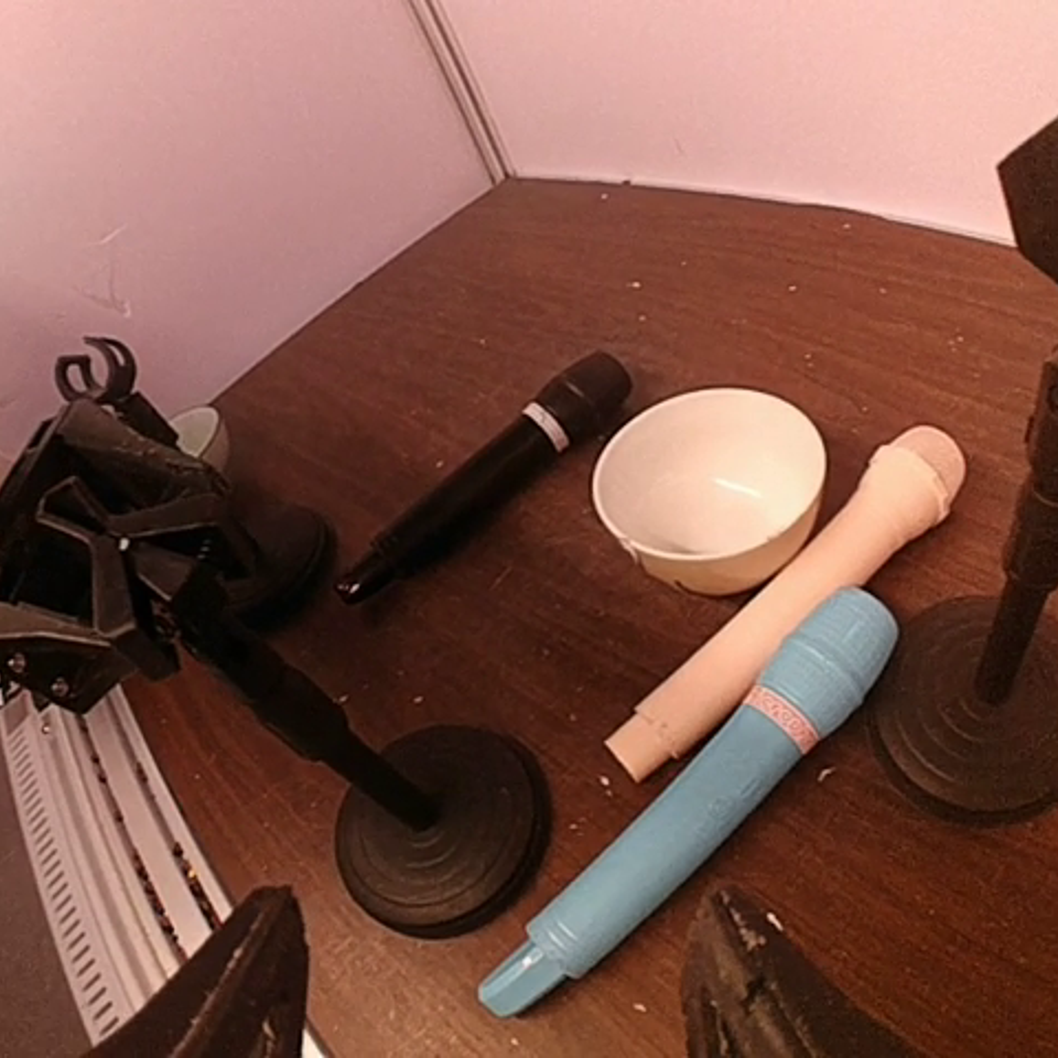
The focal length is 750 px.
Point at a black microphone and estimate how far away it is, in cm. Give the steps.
Pixel: (580, 402)
Edge pixels: (355, 603), (621, 365)
Span in pixels = sqrt((621 - 355)^2 + (603 - 365)^2) = 357 px
True span: about 23.1 cm
Distance from the camera = focal length * true span / span in pixels = 750 * 23.1 / 357 = 48.5 cm
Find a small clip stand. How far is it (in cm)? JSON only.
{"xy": [986, 695], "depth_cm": 25.5}
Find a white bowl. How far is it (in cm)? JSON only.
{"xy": [706, 486], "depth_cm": 40.0}
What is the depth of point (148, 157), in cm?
69.0
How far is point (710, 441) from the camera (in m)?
0.396
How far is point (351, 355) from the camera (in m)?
0.719
